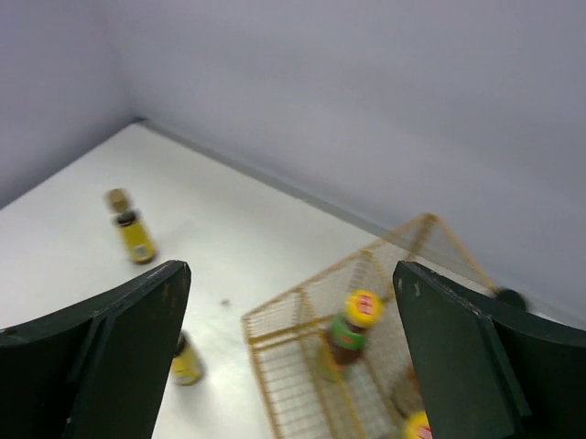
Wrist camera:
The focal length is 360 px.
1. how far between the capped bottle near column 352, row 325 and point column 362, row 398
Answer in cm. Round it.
21
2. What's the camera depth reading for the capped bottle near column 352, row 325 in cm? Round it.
33
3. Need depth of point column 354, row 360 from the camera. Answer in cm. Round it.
39
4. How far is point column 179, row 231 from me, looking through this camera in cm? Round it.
66
